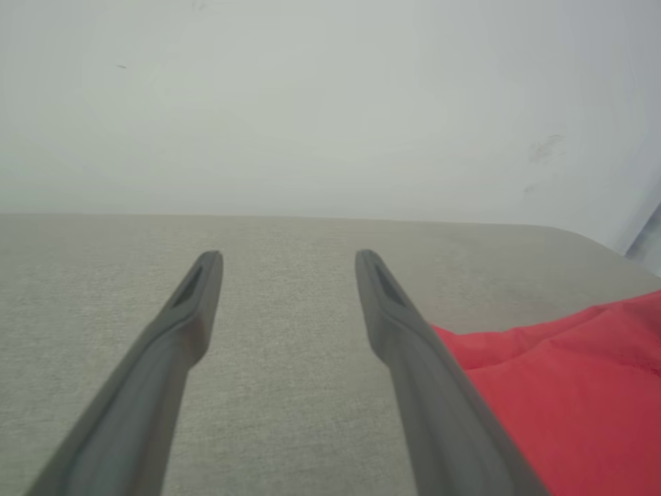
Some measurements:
Input: How much depth separates the spot at 519,314 from the spot at 220,36 (centimetres)? No need to be exact.
Output: 11 cm
Input: Distance from the spot at 119,141 to the spot at 220,36 (centimetres)? No need to be exact.
Output: 22 cm
Input: How distant is the spot at 423,197 from the spot at 280,473 (centimetres)? No need to be exact.
Output: 63 cm
Input: distance camera the spot at 434,34
Answer in centimetres. No need to be exact.
Output: 57 cm
